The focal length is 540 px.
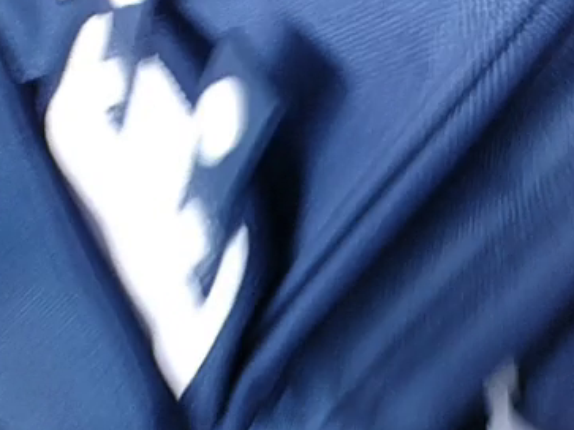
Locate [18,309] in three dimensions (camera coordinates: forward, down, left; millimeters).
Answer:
(164, 30, 91)

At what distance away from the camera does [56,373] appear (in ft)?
0.509

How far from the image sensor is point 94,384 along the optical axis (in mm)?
149

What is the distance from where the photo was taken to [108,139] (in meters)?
0.155

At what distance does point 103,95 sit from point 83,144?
17 millimetres

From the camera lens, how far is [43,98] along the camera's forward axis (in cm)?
17.8

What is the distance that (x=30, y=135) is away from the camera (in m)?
0.175

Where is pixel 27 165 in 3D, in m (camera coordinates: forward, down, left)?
(0.172, -0.018, 0.091)

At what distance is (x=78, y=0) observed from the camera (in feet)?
0.558

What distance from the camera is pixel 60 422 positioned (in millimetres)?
153

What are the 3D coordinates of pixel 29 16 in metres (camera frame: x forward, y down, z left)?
(0.186, -0.077, 0.103)

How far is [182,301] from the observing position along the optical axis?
0.457ft

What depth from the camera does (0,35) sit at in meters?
0.195

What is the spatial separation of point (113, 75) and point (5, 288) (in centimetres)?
8.1
